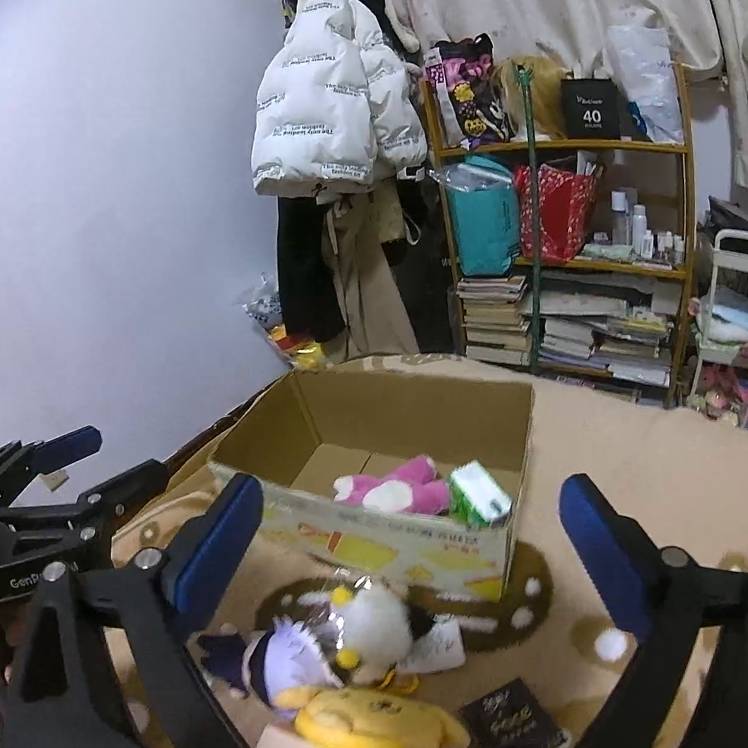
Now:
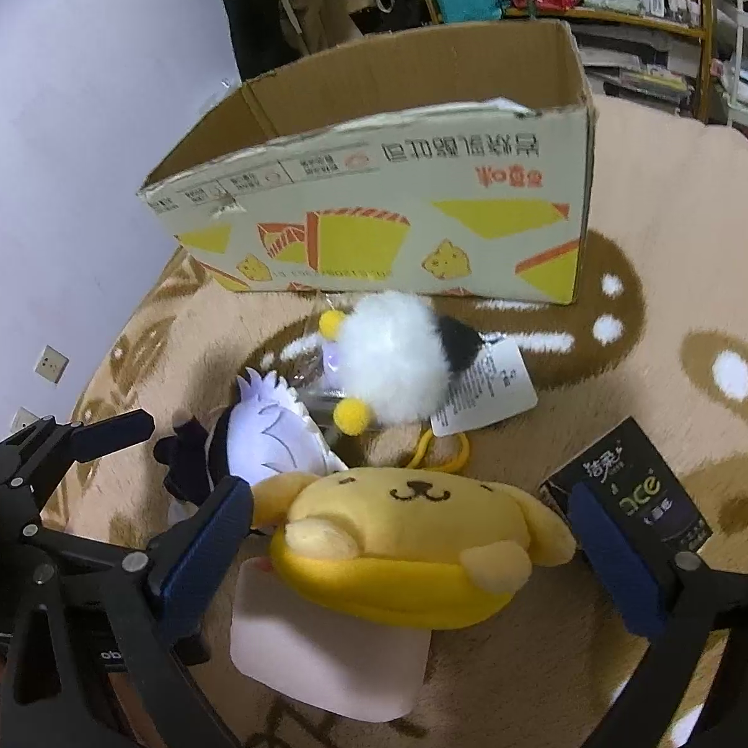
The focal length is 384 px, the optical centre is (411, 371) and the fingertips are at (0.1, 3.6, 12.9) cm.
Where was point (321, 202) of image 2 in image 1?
[345, 530]
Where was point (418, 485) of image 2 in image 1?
[384, 703]
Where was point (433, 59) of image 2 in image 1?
[437, 402]
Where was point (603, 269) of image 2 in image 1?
[529, 574]
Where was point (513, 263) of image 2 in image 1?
[462, 580]
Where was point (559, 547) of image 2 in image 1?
[461, 742]
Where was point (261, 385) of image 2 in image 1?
[291, 628]
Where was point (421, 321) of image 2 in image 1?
[398, 614]
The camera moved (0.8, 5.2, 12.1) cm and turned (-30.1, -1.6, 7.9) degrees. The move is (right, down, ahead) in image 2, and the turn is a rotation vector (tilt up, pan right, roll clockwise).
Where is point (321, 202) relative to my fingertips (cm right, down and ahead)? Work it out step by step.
Match in image 1: (345, 530)
Lens distortion: too large to triangulate
Estimated depth ≈ 15.9 cm
Right of the camera ≈ -4.1 cm
Down from the camera ≈ -7.6 cm
From the fingertips = (right, down, depth) - fingertips = (-4.1, -7.6, 15.9) - (0.1, 3.6, 12.9) = (-4.2, -11.2, 3.0) cm
Between the fingers? no
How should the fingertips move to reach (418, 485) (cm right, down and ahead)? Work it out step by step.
Match in image 1: (384, 703)
Lens distortion: too large to triangulate
Estimated depth ≈ 11.9 cm
Right of the camera ≈ 0.2 cm
Down from the camera ≈ 3.7 cm
From the fingertips = (right, down, depth) - fingertips = (0.2, 3.7, 11.9) - (0.1, 3.6, 12.9) = (0.1, 0.1, -1.0) cm
Between the fingers? yes
